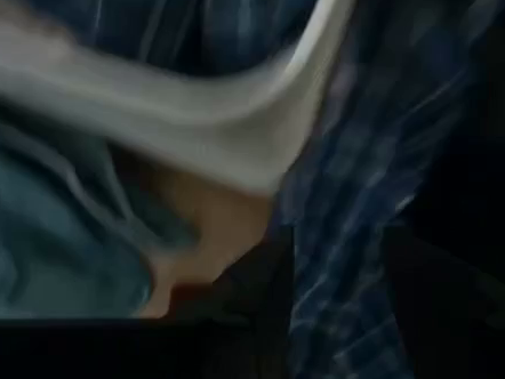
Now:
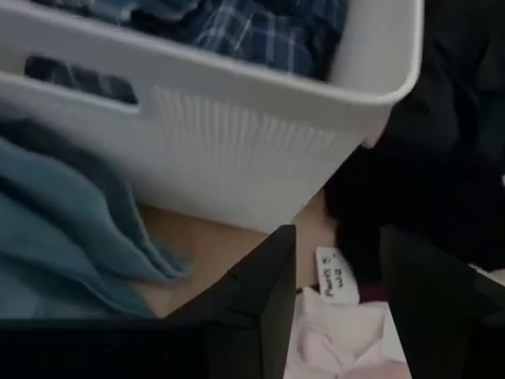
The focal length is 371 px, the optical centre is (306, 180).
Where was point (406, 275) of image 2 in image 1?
on the gripper
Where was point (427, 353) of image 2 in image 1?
on the gripper
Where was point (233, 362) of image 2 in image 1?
on the gripper
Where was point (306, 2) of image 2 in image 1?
out of view
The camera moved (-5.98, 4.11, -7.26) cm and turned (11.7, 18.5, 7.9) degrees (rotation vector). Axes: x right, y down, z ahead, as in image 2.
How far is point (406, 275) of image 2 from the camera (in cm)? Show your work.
Match in image 1: it moves with the camera, so can't triangulate
Estimated depth: about 8.5 cm
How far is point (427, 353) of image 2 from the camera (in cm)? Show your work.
Match in image 1: it moves with the camera, so can't triangulate
Estimated depth: about 7.6 cm
